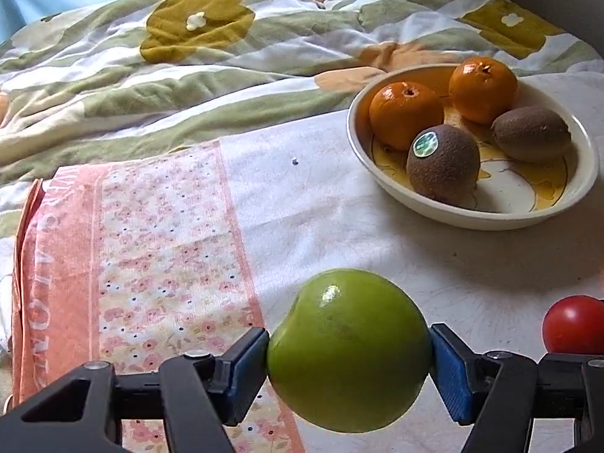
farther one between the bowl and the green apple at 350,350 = bowl
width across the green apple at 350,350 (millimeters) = 44
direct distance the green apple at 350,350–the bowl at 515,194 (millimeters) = 253
